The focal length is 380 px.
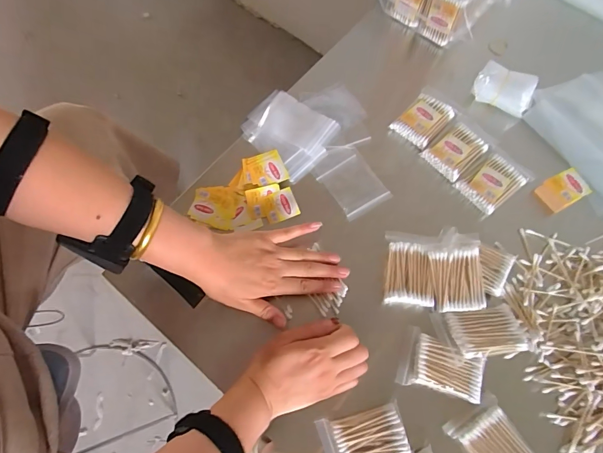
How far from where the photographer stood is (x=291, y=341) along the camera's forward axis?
404mm

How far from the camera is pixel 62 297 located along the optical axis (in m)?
0.862

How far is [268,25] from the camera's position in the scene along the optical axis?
114.6cm

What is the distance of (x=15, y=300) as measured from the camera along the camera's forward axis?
444mm

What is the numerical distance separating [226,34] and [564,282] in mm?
1111

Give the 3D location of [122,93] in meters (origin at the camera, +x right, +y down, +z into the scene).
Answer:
(-0.532, -0.395, 1.119)

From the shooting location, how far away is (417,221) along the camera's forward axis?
19.09 inches

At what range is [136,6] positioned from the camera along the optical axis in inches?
48.85

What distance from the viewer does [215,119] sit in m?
1.075

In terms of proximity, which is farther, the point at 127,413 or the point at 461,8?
the point at 127,413

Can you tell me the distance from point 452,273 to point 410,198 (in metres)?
0.114

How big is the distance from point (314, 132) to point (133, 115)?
0.796 metres

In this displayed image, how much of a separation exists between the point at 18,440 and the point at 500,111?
67.3cm

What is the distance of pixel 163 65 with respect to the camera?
1163 mm

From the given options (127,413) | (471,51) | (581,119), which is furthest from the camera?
(127,413)

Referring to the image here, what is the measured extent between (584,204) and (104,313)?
0.950 metres

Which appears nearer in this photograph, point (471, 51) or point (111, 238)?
point (111, 238)

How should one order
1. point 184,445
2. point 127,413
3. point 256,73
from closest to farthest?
point 184,445 < point 127,413 < point 256,73

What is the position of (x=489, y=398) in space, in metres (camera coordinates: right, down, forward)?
(0.209, 0.191, 0.415)

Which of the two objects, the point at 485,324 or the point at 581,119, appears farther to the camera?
the point at 581,119

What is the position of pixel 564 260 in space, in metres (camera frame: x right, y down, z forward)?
(0.323, 0.042, 0.460)

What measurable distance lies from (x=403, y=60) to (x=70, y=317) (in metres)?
0.888

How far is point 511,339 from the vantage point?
0.411 meters
